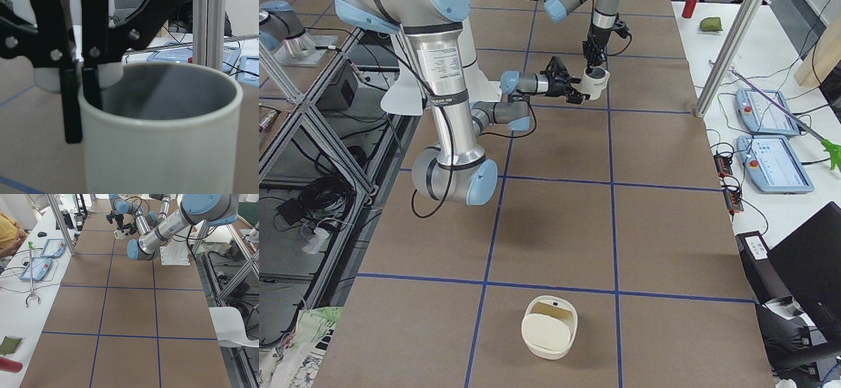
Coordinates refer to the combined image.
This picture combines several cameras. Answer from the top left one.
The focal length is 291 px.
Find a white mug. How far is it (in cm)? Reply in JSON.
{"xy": [161, 137], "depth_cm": 11.2}
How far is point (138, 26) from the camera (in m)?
0.140
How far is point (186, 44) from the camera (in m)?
1.096
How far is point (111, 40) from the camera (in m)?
0.140
